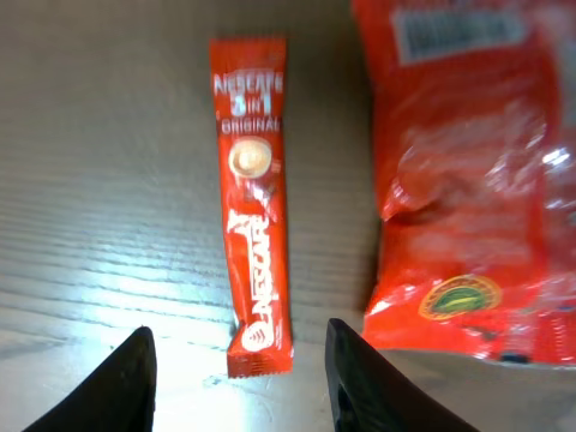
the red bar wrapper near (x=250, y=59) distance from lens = 16.1 cm.
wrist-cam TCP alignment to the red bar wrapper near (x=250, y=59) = Right: 0.7 cm, then up: 6.3 cm.
